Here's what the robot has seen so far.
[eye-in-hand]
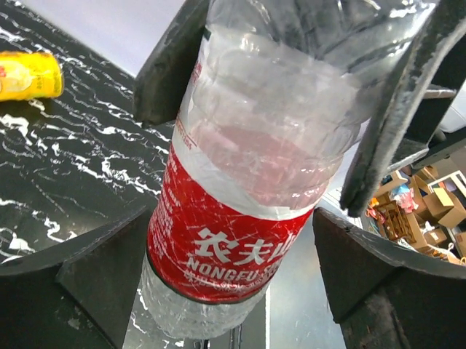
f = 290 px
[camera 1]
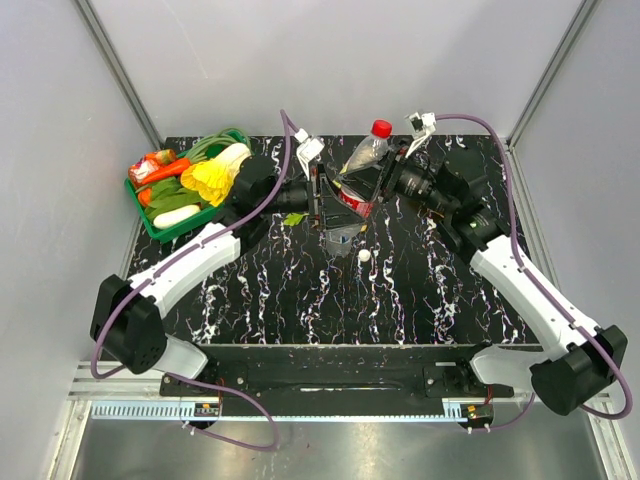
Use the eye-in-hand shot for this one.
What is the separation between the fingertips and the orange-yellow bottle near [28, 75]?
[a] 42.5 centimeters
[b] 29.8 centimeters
a
